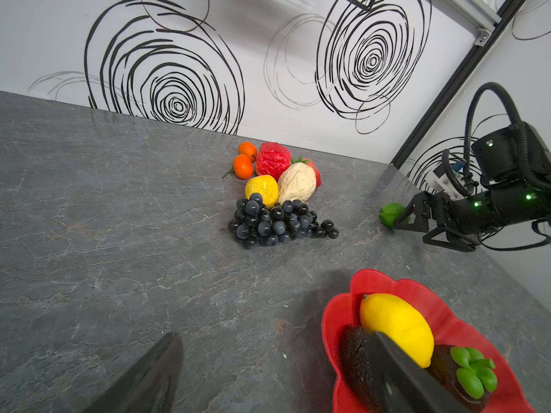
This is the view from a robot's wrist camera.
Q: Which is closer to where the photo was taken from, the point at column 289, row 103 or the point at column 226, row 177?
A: The point at column 226, row 177.
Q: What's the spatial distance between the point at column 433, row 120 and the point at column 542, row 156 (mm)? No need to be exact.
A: 536 mm.
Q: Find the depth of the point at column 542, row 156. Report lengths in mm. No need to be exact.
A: 309 mm.
